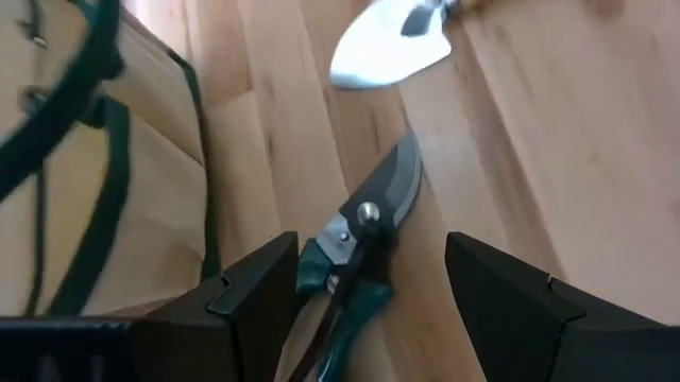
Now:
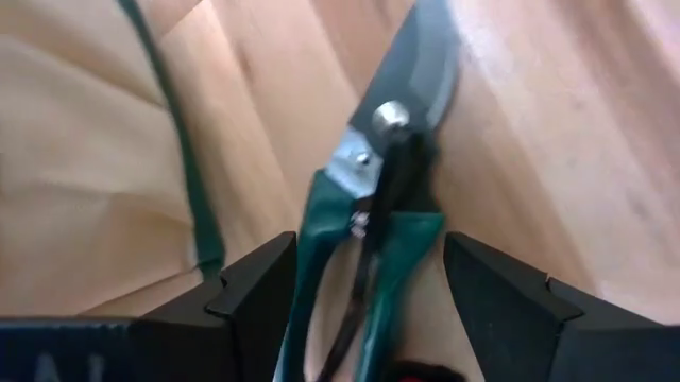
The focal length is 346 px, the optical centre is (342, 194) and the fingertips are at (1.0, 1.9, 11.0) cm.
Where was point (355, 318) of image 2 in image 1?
[313, 358]
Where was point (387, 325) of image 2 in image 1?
[336, 365]
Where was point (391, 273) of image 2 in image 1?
[350, 321]
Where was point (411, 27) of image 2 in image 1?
[392, 158]
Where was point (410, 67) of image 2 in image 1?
[387, 183]
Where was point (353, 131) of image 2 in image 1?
[340, 215]
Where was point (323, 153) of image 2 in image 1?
[316, 226]
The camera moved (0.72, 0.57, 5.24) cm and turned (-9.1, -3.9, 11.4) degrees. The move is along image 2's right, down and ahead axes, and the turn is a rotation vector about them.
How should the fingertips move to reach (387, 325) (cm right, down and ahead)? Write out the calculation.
Same point in image 1: (336, 365)
Lens distortion: small
With the camera's turn undone = (336, 365) rotated by (9.1, 3.9, -11.4) degrees = (386, 298)
Disparity in y = 298 - 325 = -27 px
Pixels from centre = 298 - 194 = 104 px
Depth = (focal length * move down - pixels from centre * move ahead) / disparity = (346 * 0.57 - 104 * 5.24) / (-27) = (197.22 - 544.96) / (-27) = -347.74 / (-27) = 12.9 cm
Right of the camera = (x - centre x) * depth / focal length = (387 - 342) * 12.9 / 346 = 1.7 cm
Down from the camera = (y - centre y) * depth / focal length = (325 - 194) * 12.9 / 346 = 4.9 cm
From the fingertips = (right, down, depth) - fingertips = (1.7, 4.9, 12.9) - (1.0, 1.9, 11.0) = (0.7, 3.0, 1.9) cm
Between the fingers? no
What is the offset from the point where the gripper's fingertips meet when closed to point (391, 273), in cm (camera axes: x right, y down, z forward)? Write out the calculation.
Same point in image 1: (350, 321)
Lens distortion: small, but the parallax is too slight for a reliable depth
Estimated depth: about 11.7 cm
Right of the camera = (x - centre x) * depth / focal length = (391 - 342) * 11.7 / 346 = 1.7 cm
Down from the camera = (y - centre y) * depth / focal length = (273 - 194) * 11.7 / 346 = 2.7 cm
From the fingertips = (right, down, depth) - fingertips = (1.7, 2.7, 11.7) - (1.0, 1.9, 11.0) = (0.7, 0.8, 0.7) cm
Between the fingers? yes
